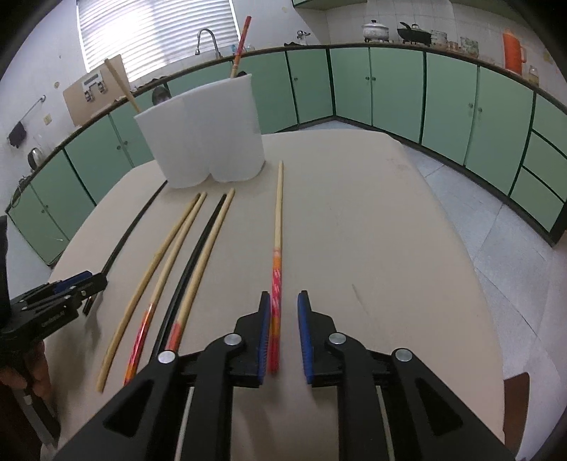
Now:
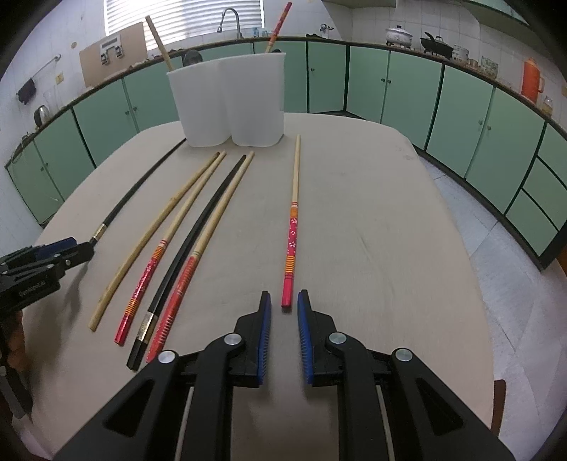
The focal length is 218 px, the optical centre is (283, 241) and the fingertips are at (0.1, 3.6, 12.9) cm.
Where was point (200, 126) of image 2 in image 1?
[177, 166]
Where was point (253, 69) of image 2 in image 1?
[219, 99]
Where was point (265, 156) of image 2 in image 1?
[246, 191]
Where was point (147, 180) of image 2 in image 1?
[137, 226]
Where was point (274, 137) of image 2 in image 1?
[254, 167]
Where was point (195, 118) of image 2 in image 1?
[171, 158]
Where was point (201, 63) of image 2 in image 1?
[168, 100]
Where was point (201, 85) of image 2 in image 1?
[170, 125]
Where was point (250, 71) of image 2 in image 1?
[215, 102]
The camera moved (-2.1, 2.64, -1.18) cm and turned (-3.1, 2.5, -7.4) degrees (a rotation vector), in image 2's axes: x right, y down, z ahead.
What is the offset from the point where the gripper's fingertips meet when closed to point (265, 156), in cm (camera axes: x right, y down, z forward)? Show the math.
In image 1: (246, 191)
Lens distortion: small
Corrected for the turn = (246, 191) rotated by (3.1, -2.5, 7.4) degrees = (243, 173)
Shift in x = 243 - 265 = -22 px
Pixels from centre = 243 - 283 = -40 px
Depth = (focal length × move right - pixels from centre × move ahead) / shift = (218 × (-2.1) - (-40) × (-1.18)) / (-22) = (-457.8 - 47.2) / (-22) = -505 / (-22) = 23.0 cm
Right of the camera ≈ -2.0 cm
Down from the camera ≈ -9.5 cm
From the fingertips = (right, down, depth) - fingertips = (-2.0, -9.5, 23.0) - (0.1, 3.6, 12.9) = (-2.1, -13.1, 10.1) cm
Is that point where the fingertips would close? no
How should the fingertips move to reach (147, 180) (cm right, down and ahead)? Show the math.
In image 1: (137, 226)
Lens distortion: too large to triangulate
Depth by eye ≈ 22.9 cm
Right of the camera ≈ -17.1 cm
Down from the camera ≈ -7.7 cm
From the fingertips = (right, down, depth) - fingertips = (-17.1, -7.7, 22.9) - (0.1, 3.6, 12.9) = (-17.2, -11.3, 10.0) cm
Is that point where the fingertips would close? no
